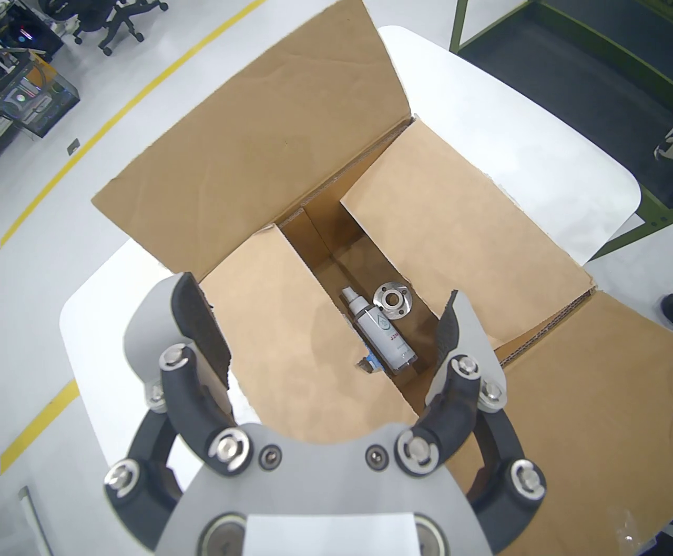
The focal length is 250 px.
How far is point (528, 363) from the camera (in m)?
0.188
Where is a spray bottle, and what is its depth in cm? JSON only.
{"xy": [379, 331], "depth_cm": 34.0}
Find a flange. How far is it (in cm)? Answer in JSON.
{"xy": [393, 299], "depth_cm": 37.0}
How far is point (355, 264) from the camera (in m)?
0.406
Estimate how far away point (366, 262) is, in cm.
40.3
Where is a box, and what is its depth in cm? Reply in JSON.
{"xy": [253, 157], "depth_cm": 23.7}
